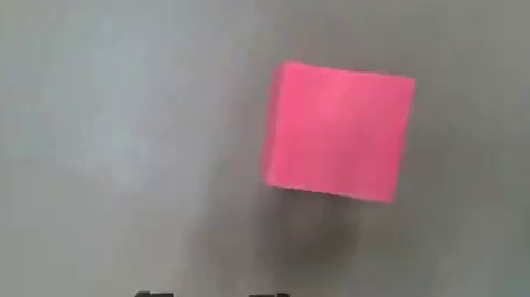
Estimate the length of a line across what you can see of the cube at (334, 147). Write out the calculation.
True span ≈ 5.6 cm
Edges: (328, 192), (345, 70)
Span in pixels = √((345 - 328)² + (192 - 70)²) = 123 px
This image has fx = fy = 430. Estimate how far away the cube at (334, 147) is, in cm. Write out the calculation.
Distance from the camera = focal length × true span / span in pixels = 430 × 5.6 / 123 = 19.6 cm
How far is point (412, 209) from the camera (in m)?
0.269
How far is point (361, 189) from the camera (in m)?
0.204
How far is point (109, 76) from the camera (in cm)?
25.1
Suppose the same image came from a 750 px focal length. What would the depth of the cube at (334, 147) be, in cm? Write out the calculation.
Distance from the camera = focal length × true span / span in pixels = 750 × 5.6 / 123 = 34.1 cm
